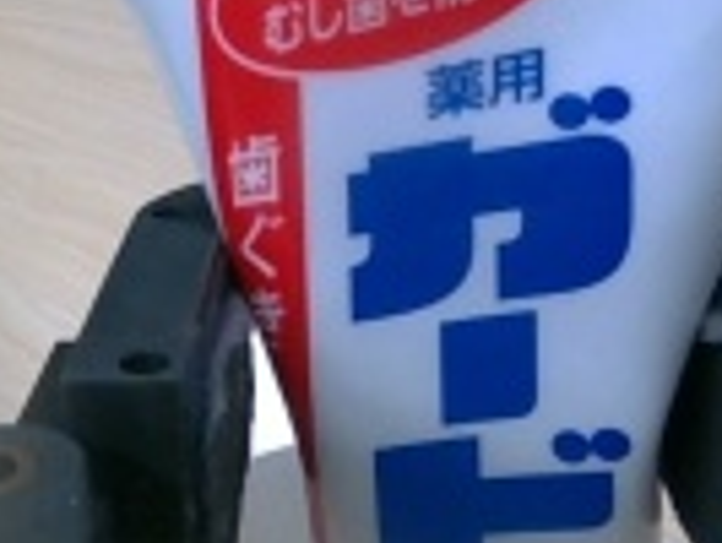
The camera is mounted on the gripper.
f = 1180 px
[request] What is the depth value of the toothpaste tube at 496,225? If something is missing from the image, reply N/A.
[reply] 75 mm
[request] Distance from camera to pixel 138,399: does it exceed 140 mm?
[reply] nope
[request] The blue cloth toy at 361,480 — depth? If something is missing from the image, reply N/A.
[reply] N/A
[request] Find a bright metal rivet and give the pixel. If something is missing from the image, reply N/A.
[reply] N/A
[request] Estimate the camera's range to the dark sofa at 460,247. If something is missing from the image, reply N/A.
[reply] N/A
